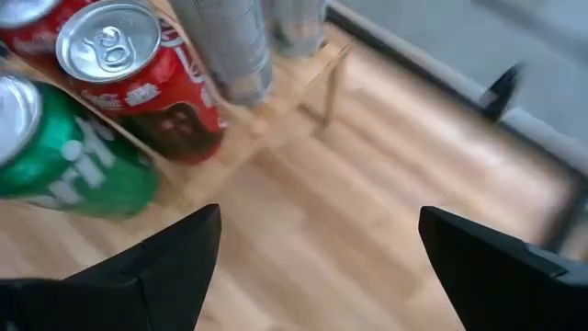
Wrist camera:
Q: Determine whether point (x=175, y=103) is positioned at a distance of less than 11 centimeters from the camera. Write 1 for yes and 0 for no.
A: 0
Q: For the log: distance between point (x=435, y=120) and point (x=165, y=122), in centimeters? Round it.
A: 39 centimeters
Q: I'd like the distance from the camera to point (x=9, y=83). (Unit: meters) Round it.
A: 0.14 meters
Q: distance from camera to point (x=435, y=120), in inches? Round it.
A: 18 inches
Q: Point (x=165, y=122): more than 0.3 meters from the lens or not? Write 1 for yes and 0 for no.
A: 0
